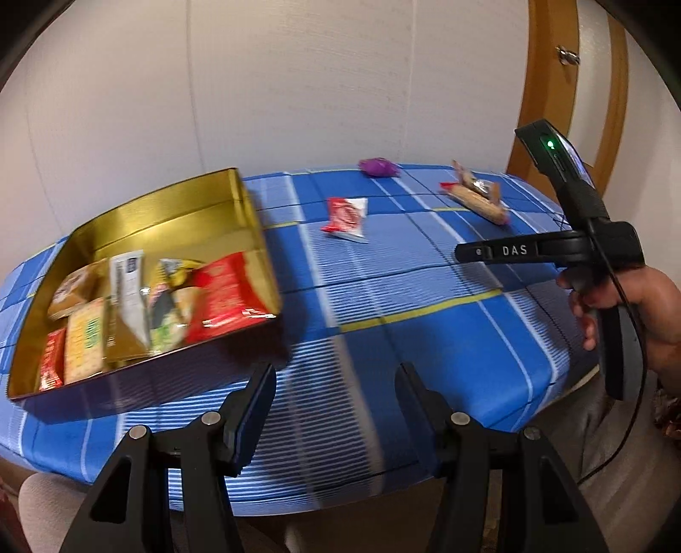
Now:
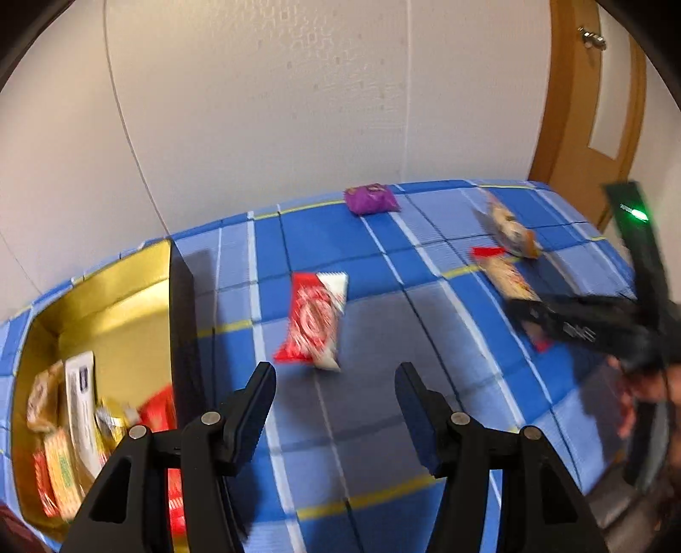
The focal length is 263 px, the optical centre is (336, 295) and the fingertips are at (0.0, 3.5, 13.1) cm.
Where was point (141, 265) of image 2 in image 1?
[205, 186]
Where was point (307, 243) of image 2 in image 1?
[333, 187]
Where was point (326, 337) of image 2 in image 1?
[356, 224]
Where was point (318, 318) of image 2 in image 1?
[350, 214]
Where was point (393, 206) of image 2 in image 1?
[395, 172]
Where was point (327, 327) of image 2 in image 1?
[356, 220]
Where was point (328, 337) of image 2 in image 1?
[357, 224]
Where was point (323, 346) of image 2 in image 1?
[354, 226]
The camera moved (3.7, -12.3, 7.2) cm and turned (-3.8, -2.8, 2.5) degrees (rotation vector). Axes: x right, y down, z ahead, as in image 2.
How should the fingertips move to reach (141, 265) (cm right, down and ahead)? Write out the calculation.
Match in image 1: (205, 186)
Lens distortion: too large to triangulate
Depth ~ 21.9 cm
Right of the camera ~ -20.3 cm
Down from the camera ~ -3.1 cm
Offset = (right, down, depth) - fingertips = (-20.3, -3.1, 21.9) - (0.0, 3.5, 13.1) = (-20.3, -6.6, 8.8) cm
Between the fingers? no
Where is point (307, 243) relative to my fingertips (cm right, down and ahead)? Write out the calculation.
Match in image 1: (333, 187)
Lens distortion: too large to triangulate
Depth ~ 27.2 cm
Right of the camera ~ -3.1 cm
Down from the camera ~ -5.5 cm
Offset = (right, down, depth) - fingertips = (-3.1, -5.5, 27.2) - (0.0, 3.5, 13.1) = (-3.1, -9.0, 14.1) cm
Between the fingers? no
